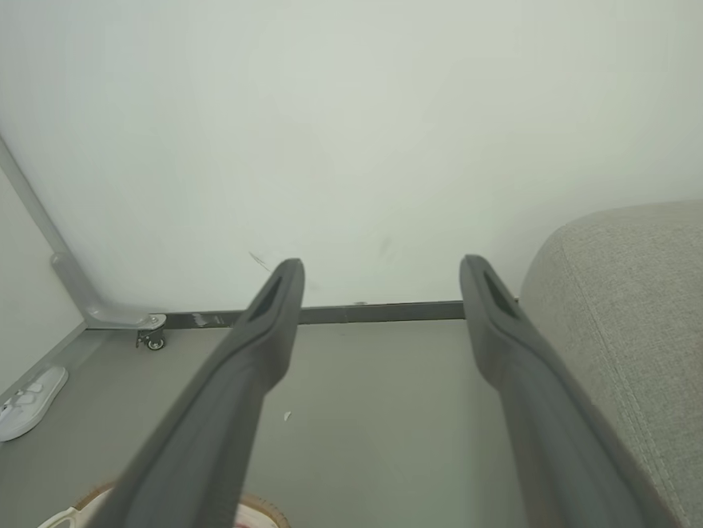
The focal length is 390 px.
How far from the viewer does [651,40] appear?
0.478m

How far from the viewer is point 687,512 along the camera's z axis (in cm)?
19.1

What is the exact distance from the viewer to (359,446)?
62.6 cm

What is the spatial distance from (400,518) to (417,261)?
1.354ft

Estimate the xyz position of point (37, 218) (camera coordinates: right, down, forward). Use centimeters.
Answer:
(-65.5, -9.4, 82.0)

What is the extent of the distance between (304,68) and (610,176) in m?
0.494

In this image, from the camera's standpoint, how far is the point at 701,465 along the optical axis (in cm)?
20.0

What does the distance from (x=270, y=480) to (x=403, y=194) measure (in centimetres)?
50.0

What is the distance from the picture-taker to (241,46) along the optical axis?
0.580 meters

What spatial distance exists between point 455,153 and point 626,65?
0.248m

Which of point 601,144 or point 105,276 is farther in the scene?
point 105,276

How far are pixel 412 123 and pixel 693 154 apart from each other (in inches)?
16.22

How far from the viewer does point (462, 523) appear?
0.507m

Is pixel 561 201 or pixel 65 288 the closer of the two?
pixel 561 201

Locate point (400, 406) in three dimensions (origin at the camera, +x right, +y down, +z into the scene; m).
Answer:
(0.083, 0.240, 0.671)

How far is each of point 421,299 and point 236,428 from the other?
2.460 feet

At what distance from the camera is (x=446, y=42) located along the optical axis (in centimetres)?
52.6

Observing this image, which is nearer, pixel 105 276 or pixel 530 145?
pixel 530 145

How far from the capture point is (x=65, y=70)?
650 millimetres

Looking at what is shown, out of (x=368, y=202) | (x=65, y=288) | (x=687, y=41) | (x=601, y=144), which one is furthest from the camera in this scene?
(x=65, y=288)

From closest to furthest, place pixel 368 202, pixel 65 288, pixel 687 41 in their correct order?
1. pixel 687 41
2. pixel 368 202
3. pixel 65 288

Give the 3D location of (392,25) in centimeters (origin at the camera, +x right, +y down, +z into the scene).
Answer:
(5.6, -32.6, 52.7)

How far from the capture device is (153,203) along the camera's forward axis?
77.5 cm
